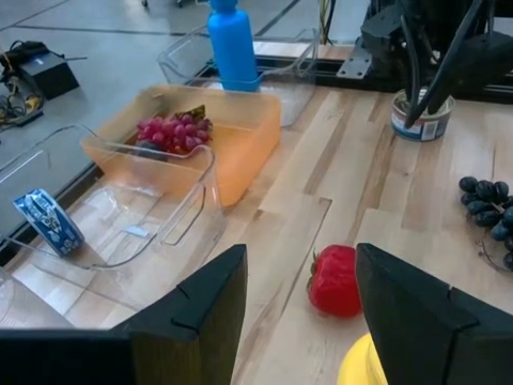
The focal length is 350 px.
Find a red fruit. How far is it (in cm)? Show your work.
Location: (331, 285)
Endpoints: (329, 246), (336, 315)
Size in pixels = √((336 - 329)² + (315 - 246)²) = 69 px
True size ≈ 6.3 cm
Distance from the camera = focal length · true size / size in pixels = 350 · 6.3 / 69 = 32.0 cm
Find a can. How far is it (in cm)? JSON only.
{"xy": [426, 129], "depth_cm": 49.2}
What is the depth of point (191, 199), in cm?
34.7
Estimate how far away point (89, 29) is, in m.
3.906
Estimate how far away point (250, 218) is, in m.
0.446
